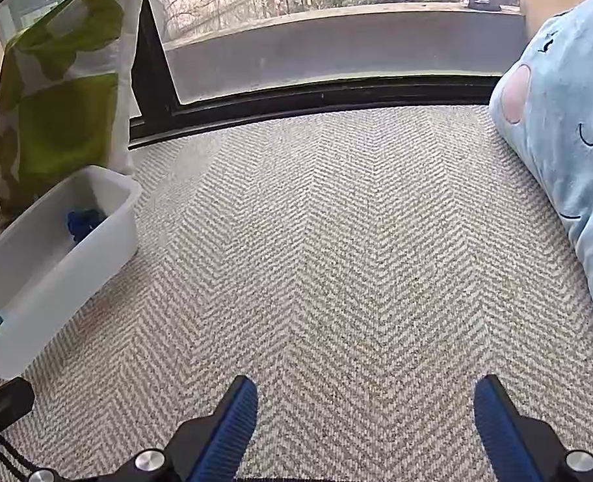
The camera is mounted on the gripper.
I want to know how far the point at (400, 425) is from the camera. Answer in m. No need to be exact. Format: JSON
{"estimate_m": 0.23}

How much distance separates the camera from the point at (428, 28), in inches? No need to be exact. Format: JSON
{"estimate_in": 22}

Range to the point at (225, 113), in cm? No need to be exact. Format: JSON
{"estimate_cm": 67}

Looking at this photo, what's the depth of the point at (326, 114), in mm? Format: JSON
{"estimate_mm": 600}

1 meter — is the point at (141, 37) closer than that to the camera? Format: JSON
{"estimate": true}

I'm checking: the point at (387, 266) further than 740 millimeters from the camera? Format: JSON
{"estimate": false}

